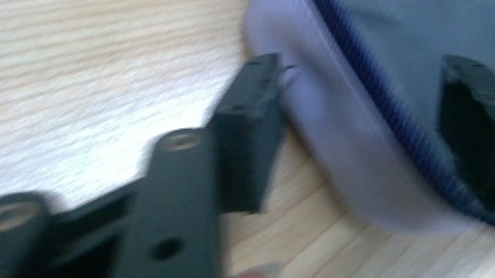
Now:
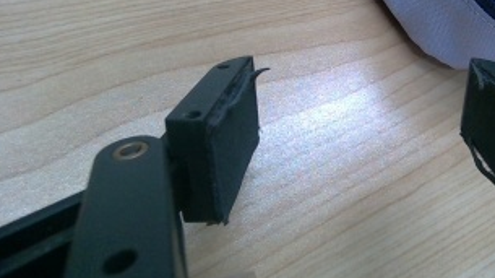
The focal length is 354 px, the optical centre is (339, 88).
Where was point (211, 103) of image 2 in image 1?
on the gripper
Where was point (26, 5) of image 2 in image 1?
out of view
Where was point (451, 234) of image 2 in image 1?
out of view
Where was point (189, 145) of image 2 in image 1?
on the gripper
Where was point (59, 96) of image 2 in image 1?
out of view
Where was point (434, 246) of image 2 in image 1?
out of view
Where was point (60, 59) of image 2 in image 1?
out of view
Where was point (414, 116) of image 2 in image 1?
out of view
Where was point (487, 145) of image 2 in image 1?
on the gripper
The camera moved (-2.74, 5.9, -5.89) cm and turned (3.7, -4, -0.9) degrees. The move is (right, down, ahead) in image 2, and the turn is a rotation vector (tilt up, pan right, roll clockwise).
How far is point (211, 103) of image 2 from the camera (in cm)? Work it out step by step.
In image 1: it moves with the camera, so can't triangulate
Depth by eye ≈ 7.3 cm
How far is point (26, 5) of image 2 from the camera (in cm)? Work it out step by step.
In image 1: out of view, so can't triangulate
Depth by eye ≈ 12.0 cm
